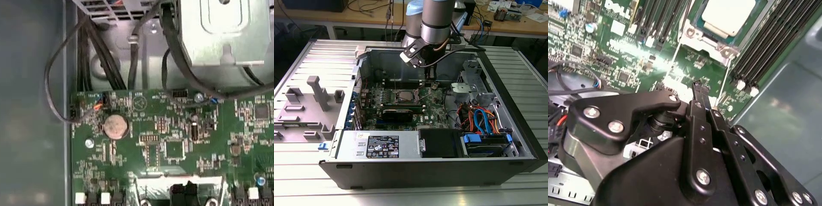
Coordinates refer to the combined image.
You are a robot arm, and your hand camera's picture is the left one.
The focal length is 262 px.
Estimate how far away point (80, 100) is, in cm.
22.6
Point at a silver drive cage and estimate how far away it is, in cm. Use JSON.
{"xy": [224, 5], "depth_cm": 14.2}
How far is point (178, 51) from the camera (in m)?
0.15
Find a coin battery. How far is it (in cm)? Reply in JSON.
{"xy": [116, 127], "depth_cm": 21.7}
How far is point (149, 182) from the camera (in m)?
0.22
